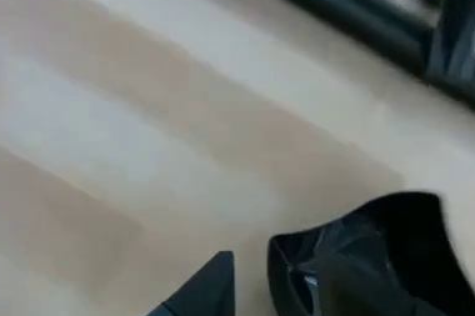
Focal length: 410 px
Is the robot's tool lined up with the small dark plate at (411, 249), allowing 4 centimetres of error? no
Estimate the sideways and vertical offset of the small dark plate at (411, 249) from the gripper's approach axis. Move the gripper 6.3 centimetres to the right and 2.7 centimetres down.
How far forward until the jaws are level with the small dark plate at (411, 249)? The small dark plate at (411, 249): 6.7 centimetres.
